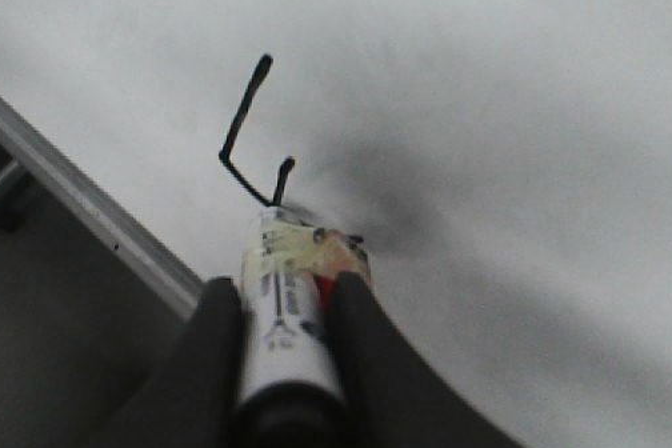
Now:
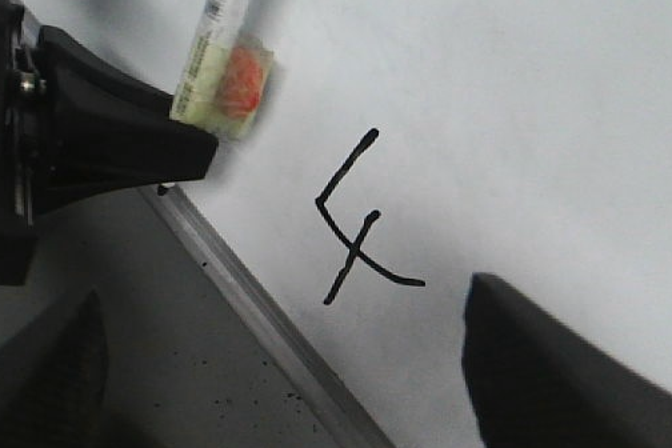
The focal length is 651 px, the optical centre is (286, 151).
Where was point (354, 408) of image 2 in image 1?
hidden
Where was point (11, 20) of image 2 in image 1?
moved
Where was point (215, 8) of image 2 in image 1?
moved
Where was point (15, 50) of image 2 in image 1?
moved
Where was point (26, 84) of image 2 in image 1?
moved
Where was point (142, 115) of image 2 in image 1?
moved
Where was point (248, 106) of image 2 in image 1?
moved
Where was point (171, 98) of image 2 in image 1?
moved
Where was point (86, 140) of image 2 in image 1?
moved
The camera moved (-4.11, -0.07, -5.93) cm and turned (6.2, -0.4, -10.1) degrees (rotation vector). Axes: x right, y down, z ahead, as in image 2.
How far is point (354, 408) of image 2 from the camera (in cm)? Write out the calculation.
In image 1: hidden, so can't triangulate
Depth ≈ 27.2 cm
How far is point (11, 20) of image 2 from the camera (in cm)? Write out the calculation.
In image 1: it moved, so can't triangulate
Depth ≈ 23.2 cm
